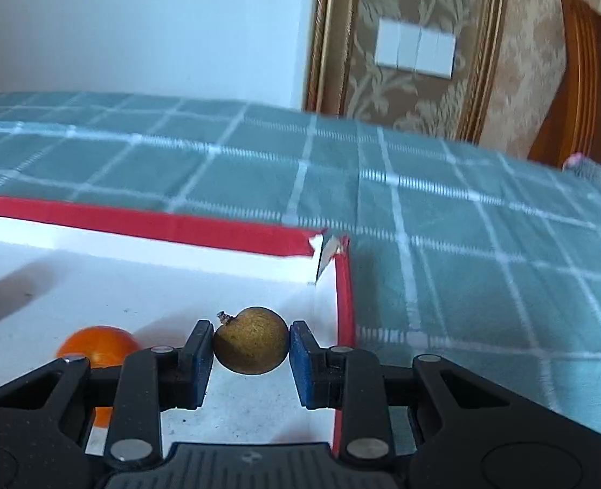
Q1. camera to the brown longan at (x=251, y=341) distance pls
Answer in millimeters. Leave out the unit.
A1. 126

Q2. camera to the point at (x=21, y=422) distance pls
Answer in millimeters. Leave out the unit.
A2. 52

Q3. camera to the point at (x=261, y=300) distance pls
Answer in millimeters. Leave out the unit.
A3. 226

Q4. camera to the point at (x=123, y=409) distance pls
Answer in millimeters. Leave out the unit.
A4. 64

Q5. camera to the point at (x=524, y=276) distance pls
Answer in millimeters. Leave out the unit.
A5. 289

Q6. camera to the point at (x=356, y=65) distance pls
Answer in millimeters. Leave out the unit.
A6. 708

